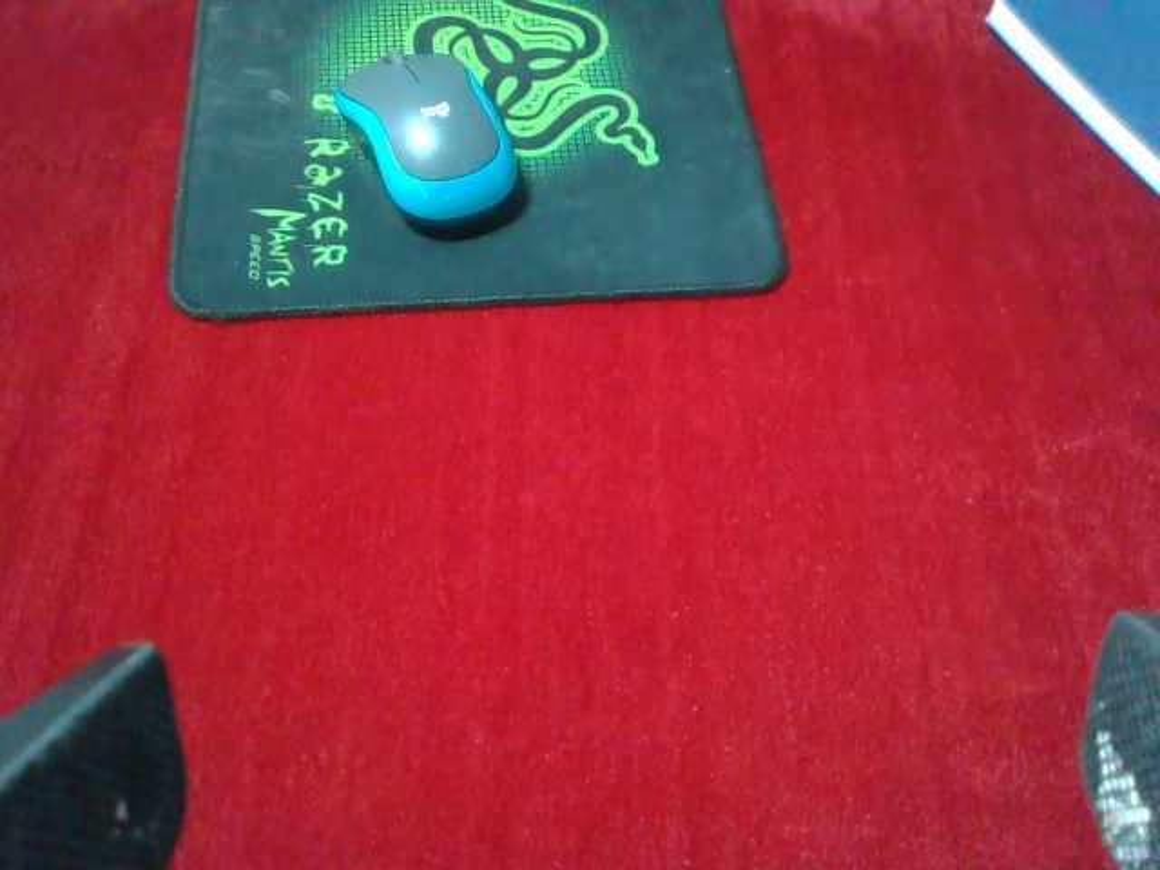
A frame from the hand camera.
Q1. Give me the range from the camera to the notebook. Roughly is fine.
A1. 49 centimeters

Q2. Give me the range from the camera to the mouse. Roughly is fine.
A2. 43 centimeters

Q3. Any idea how wide the mouse is? Roughly is fine.
A3. 5 centimeters

Q4. Straight-line distance, the notebook at x=1097, y=62 to the mouse at x=430, y=136? Roughly is fine.
A4. 30 centimeters

